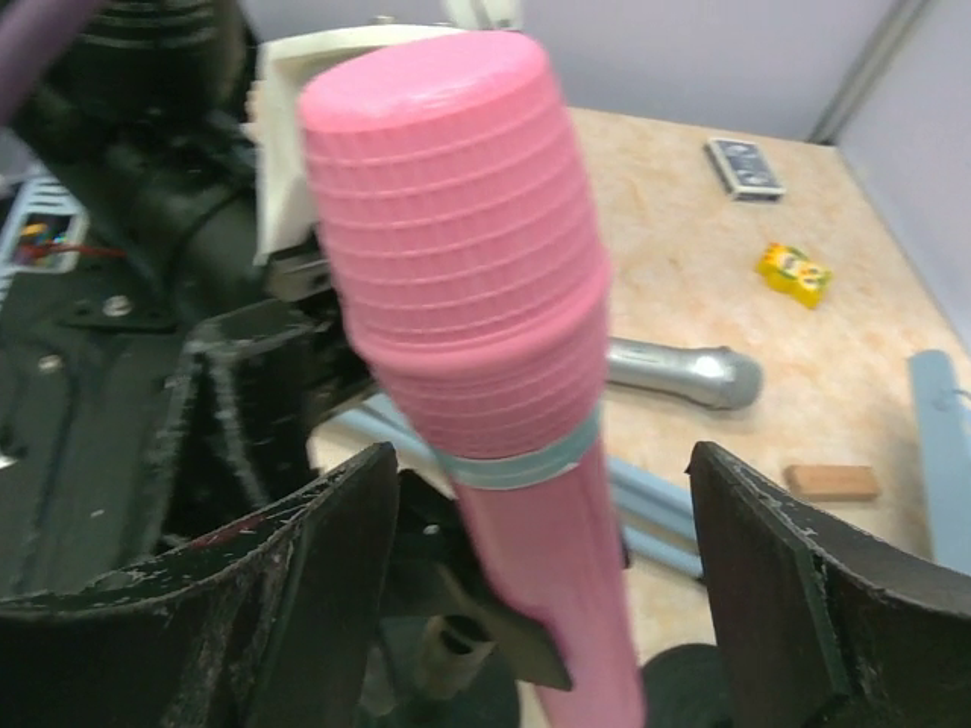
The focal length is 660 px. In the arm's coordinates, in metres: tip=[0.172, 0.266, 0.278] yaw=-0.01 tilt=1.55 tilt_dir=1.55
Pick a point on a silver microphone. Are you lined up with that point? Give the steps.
Silver microphone: at (710, 378)
Going straight down, the gripper lands at: (544, 458)
Error right in the picture: about 0.192 m
Error up in the picture: about 0.230 m
Picture right, in the arm's axes = (cos(yaw), sin(yaw)) = (cos(-0.01), sin(-0.01)) = (1.000, -0.010)
Picture up, in the arm's axes = (-sin(yaw), cos(yaw)) = (0.010, 1.000)
Move = error right * picture right + error up * picture up = 0.192 * (1.000, -0.010) + 0.230 * (0.010, 1.000) = (0.194, 0.228) m
Goal = tip + move = (0.172, 0.266) + (0.194, 0.228) = (0.366, 0.494) m
Length of the move = sqrt(0.194^2 + 0.228^2) = 0.299 m
Lined up (within 0.02 m)? 0.299 >= 0.02, so no
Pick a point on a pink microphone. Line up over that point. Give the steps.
Pink microphone: at (469, 264)
Going straight down, the gripper lands at: (544, 458)
Error right in the picture: about -0.028 m
Error up in the picture: about -0.011 m, ignoring height (the point only appears above the landing spot because of the viewpoint)
Picture right, in the arm's axes = (cos(yaw), sin(yaw)) = (cos(-0.01), sin(-0.01)) = (1.000, -0.010)
Picture up, in the arm's axes = (-sin(yaw), cos(yaw)) = (0.010, 1.000)
Move = error right * picture right + error up * picture up = -0.028 * (1.000, -0.010) + (-0.011) * (0.010, 1.000) = (-0.028, -0.011) m
Goal = tip + move = (0.172, 0.266) + (-0.028, -0.011) = (0.144, 0.255) m
Length of the move = sqrt((-0.028)^2 + (-0.011)^2) = 0.030 m
Lined up before the move (within 0.02 m)? 0.030 >= 0.02, so no
